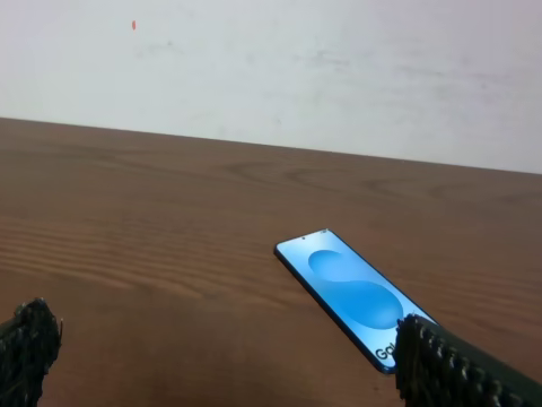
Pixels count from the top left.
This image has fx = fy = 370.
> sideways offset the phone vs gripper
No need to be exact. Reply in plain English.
0.12 m right to line up with the phone.
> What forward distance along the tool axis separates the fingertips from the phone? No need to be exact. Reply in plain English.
0.18 m more.
